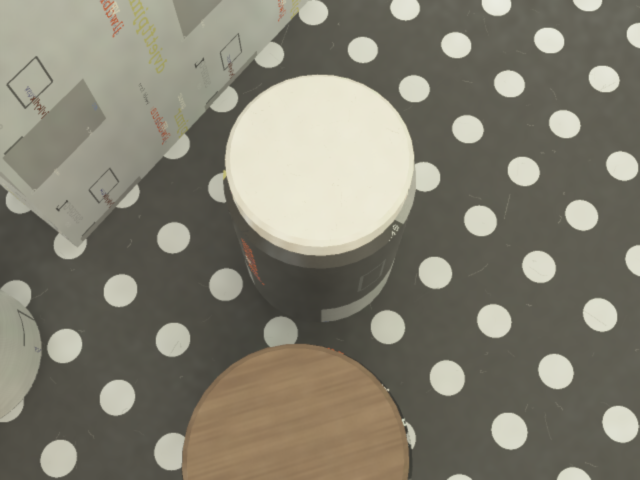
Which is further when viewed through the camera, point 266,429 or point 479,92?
point 479,92

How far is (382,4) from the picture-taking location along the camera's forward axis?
0.46m

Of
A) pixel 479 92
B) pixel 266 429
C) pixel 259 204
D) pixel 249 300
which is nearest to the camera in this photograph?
pixel 266 429

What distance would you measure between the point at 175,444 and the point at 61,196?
136 millimetres

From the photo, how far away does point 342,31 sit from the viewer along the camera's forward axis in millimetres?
449

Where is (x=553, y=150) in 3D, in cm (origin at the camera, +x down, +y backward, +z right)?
(-5.2, -42.3, 13.5)

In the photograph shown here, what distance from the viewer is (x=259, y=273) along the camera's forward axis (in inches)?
13.30

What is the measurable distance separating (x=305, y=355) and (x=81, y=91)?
155mm

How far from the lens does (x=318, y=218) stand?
0.28 m

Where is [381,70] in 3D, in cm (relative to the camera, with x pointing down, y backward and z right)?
(-10.2, -44.0, 3.7)

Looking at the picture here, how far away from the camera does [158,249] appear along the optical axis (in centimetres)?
40.3

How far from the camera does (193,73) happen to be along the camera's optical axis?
390 mm

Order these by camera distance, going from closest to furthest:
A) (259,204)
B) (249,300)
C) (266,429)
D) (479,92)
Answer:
1. (266,429)
2. (259,204)
3. (249,300)
4. (479,92)

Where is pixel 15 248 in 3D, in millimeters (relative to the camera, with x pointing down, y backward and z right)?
(5, -403, -168)

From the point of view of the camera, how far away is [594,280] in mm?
398

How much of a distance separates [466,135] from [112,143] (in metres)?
0.20

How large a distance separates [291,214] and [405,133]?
56 mm

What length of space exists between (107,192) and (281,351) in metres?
0.18

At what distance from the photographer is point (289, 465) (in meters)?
0.25

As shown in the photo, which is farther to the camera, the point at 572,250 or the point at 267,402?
the point at 572,250

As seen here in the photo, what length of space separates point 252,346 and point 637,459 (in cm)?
20.4

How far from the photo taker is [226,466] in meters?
0.25
